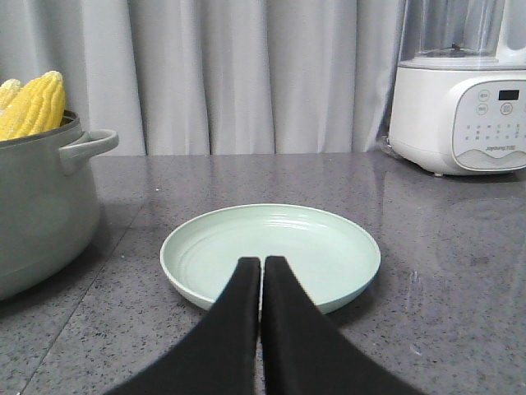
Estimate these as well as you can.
Which side of the image would the green plate at [333, 257] move toward on its way to the pot at [48, 193], the left or the right?
Options: right | left
Answer: left
is the green plate at [333, 257] down or up from the pot at [48, 193] in the frame
Options: down | up
Answer: down
Is 10 inches of forward travel enough to carry the fingertips beyond the point where they line up with the pot at [48, 193]?
Options: Yes | No
Answer: Yes
